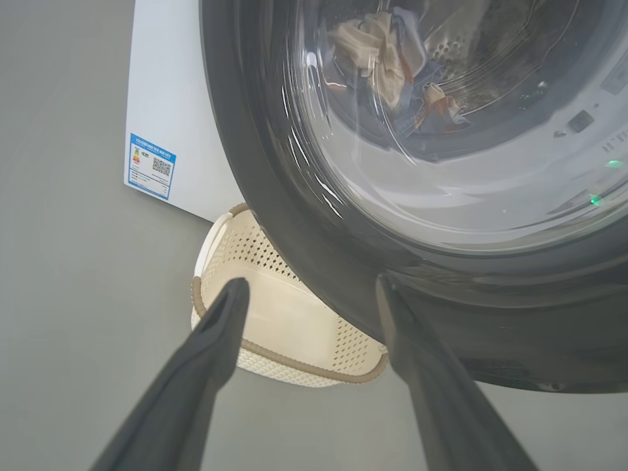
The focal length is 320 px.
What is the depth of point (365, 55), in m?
0.40
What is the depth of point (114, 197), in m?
0.51
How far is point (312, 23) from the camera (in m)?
0.33
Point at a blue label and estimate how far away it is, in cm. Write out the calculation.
Position in the image: (152, 165)
Edges: (128, 164), (173, 171)
Span in the image = √((173 - 128)² + (171 - 164)²) = 46 px
True span ≈ 7.2 cm
Distance = focal length · true span / span in the image = 320 · 7.2 / 46 = 50.1 cm
